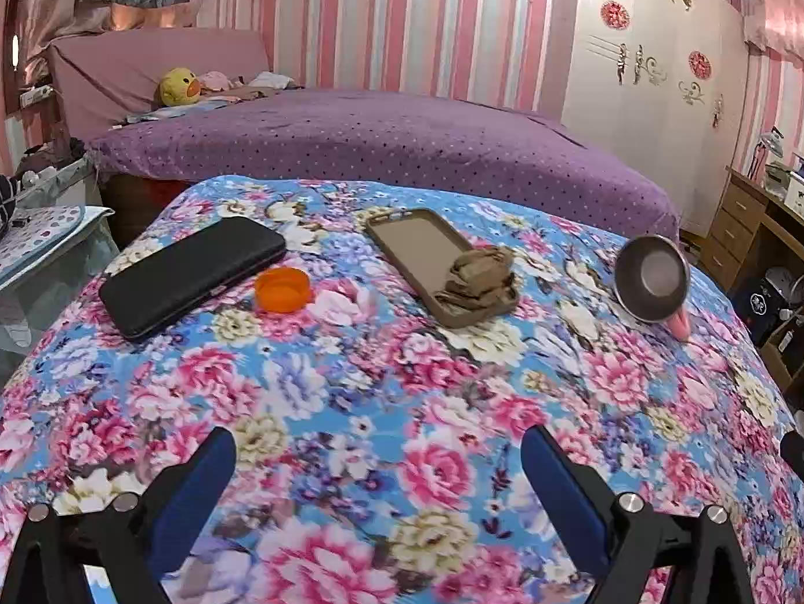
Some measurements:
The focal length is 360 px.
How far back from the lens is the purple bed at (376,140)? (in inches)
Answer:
33.6 in
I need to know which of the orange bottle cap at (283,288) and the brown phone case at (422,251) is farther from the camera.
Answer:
the brown phone case
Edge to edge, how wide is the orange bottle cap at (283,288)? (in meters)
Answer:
0.042 m
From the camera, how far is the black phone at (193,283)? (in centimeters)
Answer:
23.6 cm
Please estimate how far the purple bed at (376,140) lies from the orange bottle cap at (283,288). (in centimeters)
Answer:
76.3 cm
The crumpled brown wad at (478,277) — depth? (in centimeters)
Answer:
22.8 cm
